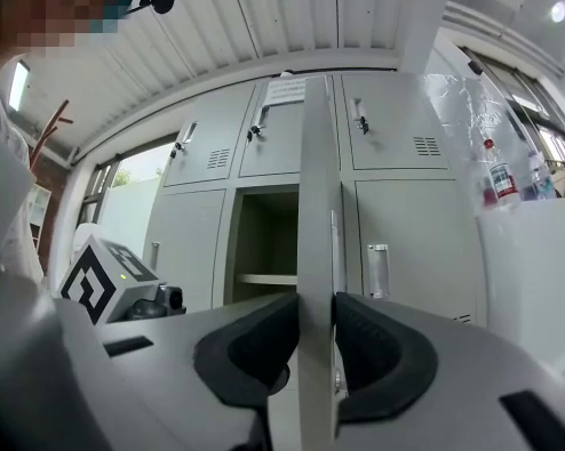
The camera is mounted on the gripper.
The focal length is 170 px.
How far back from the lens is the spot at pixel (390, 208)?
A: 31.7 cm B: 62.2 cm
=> A
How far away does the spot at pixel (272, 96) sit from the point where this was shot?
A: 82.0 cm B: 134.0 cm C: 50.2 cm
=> C
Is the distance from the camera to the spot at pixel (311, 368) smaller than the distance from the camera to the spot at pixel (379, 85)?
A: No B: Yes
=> B
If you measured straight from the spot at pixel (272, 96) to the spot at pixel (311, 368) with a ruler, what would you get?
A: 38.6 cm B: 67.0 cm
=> B
